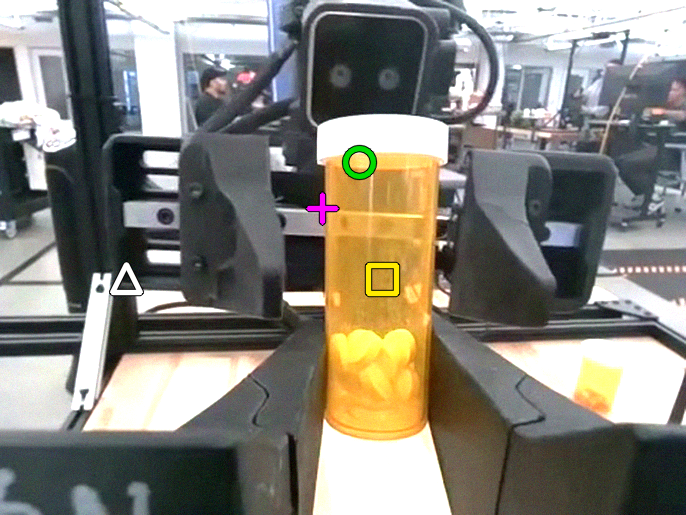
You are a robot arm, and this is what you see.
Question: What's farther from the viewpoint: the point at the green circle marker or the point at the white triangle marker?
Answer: the point at the white triangle marker

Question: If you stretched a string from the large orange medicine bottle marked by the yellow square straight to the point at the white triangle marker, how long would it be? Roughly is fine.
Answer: 12 cm

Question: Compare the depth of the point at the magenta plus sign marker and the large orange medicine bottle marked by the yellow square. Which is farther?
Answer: the point at the magenta plus sign marker

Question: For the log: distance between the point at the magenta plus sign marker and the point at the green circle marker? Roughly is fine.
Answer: 9 cm

